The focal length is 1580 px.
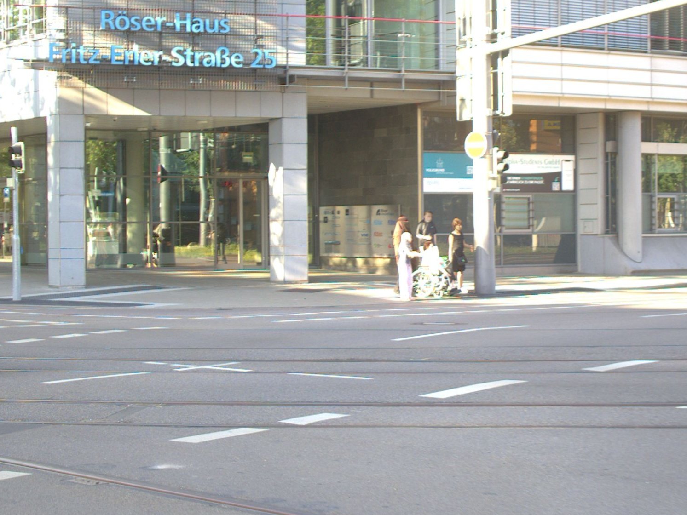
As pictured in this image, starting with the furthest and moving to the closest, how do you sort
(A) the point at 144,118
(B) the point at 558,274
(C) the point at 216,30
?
(B) the point at 558,274 > (A) the point at 144,118 > (C) the point at 216,30

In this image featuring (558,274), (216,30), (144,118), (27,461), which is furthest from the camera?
(558,274)

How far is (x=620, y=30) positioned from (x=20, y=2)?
14911 mm

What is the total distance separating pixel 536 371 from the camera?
15.1m

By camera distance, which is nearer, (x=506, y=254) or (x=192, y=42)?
(x=192, y=42)

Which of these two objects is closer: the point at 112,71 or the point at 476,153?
the point at 112,71

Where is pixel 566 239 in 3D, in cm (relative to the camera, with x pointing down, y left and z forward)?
(-48, -591, 4182)

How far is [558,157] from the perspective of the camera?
4169 centimetres

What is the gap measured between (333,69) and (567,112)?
26.9 feet

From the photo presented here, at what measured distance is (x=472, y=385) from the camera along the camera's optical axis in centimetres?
1387

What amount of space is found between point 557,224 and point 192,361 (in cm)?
2641

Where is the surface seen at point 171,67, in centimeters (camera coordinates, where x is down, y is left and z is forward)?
(-422, 382, 3507)

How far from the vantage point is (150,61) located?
1353 inches

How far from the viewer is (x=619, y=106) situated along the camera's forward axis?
131 ft

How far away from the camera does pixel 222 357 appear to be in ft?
55.6

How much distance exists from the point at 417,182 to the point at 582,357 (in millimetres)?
23671

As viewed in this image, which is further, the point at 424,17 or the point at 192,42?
the point at 424,17

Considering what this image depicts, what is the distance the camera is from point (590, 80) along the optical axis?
129 ft

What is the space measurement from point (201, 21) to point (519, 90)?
23.7 ft

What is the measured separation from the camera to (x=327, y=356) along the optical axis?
17.0 meters

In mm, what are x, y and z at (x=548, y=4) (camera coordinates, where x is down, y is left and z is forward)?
(-6170, -5028, 38756)

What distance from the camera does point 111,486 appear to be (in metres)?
8.74

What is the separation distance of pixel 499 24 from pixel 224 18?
616cm
